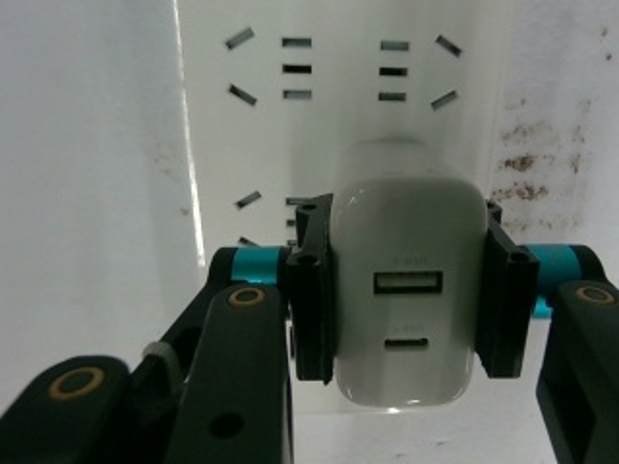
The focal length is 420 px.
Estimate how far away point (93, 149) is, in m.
0.142
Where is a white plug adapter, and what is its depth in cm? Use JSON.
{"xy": [409, 211], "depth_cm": 8.5}
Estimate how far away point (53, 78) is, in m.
0.135
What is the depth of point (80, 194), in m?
0.146
